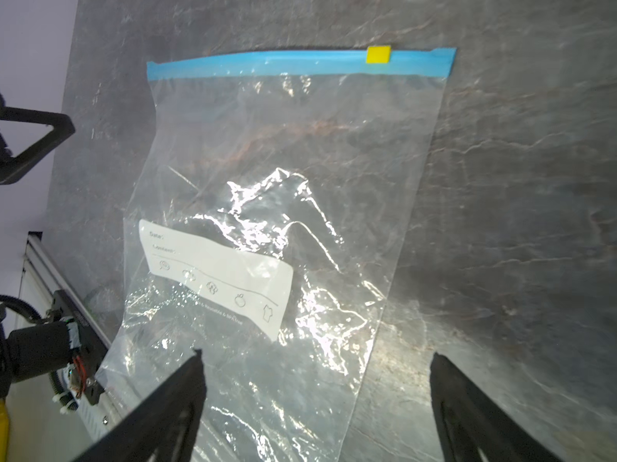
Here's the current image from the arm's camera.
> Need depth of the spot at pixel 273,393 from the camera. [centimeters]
Looks like 20.1 cm.
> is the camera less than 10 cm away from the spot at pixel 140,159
Nope
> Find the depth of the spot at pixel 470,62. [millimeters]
Approximately 133 mm.
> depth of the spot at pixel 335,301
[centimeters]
I'd estimate 17.4 cm.
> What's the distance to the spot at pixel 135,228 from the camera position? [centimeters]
About 32.5 cm from the camera.
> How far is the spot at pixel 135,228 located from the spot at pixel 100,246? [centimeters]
It comes to 10.2 cm.
